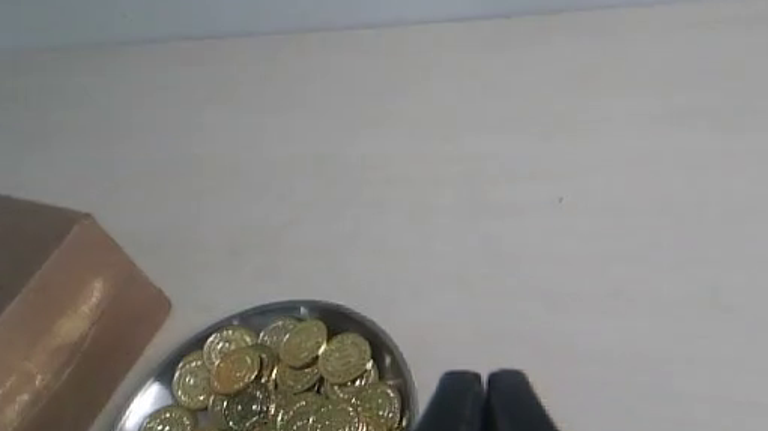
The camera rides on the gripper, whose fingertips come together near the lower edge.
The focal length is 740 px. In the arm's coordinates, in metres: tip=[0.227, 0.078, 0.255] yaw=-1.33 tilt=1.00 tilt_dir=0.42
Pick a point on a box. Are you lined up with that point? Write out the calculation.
Box: at (62, 341)
Where the gripper would land if lowered vertically: below the picture
Gap right in the picture ≈ -0.322 m
Gap up in the picture ≈ 0.164 m
Picture right, in the arm's axes = (cos(yaw), sin(yaw)) = (cos(-1.33), sin(-1.33)) = (0.238, -0.971)
Picture up, in the arm's axes = (-sin(yaw), cos(yaw)) = (0.971, 0.238)
Move = gap right · picture right + gap up · picture up = -0.322 · (0.238, -0.971) + 0.164 · (0.971, 0.238) = (0.083, 0.352) m
Goal = tip + move = (0.227, 0.078) + (0.083, 0.352) = (0.310, 0.430) m
Length of the move = √(0.083² + 0.352²) = 0.362 m
Lined up (within 0.02 m)? 0.362 ≥ 0.02, so no
